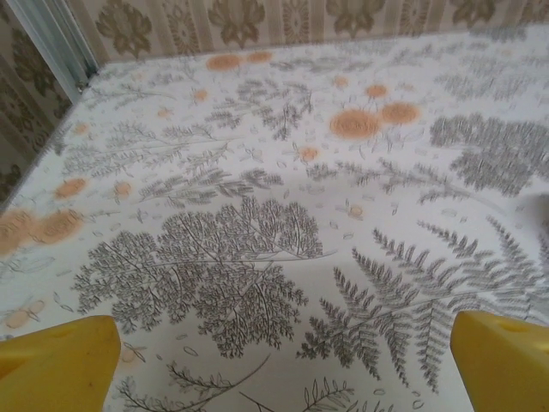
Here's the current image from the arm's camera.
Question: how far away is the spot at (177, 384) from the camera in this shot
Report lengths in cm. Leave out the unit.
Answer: 16.5

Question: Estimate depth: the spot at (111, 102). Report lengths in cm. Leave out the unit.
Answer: 34.5

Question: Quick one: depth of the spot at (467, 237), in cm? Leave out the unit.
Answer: 20.3

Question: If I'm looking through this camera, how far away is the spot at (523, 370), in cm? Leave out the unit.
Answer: 6.8

